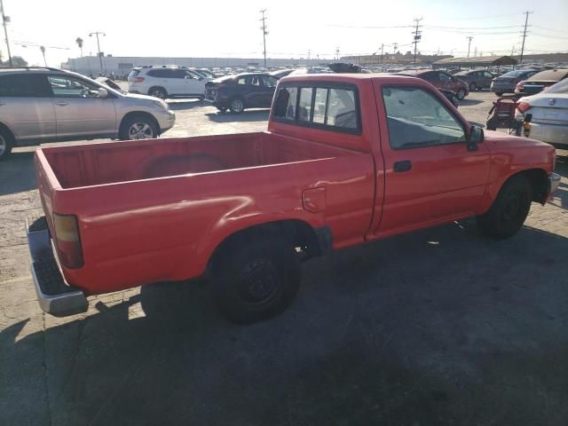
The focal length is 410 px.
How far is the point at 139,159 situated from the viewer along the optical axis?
4.13 m

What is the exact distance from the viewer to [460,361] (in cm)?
287

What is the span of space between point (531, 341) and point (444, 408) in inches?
42.9

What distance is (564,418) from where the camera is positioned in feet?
7.80

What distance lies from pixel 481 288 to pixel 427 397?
5.38 feet

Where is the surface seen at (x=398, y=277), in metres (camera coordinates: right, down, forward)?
(1.12, 0.63, 4.05)

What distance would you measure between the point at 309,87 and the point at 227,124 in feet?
34.0

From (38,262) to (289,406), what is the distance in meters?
1.94

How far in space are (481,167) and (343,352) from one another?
95.0 inches

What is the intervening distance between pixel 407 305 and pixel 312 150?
1682 millimetres

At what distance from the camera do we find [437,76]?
21.3 metres

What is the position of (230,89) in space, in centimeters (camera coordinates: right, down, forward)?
(-223, -515, 1711)

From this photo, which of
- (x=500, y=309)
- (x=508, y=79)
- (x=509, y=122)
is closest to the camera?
(x=500, y=309)

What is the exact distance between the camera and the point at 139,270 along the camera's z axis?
263 centimetres

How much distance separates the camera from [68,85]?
359 inches

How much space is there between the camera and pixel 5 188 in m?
6.96

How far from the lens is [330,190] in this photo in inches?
125

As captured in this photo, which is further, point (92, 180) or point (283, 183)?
point (92, 180)

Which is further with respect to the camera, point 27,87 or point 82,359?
point 27,87

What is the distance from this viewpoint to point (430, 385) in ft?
8.71

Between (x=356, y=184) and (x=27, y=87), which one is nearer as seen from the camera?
(x=356, y=184)

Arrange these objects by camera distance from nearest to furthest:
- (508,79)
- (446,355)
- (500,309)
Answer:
(446,355)
(500,309)
(508,79)

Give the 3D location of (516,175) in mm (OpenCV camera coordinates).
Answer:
(2581, -418, 4559)
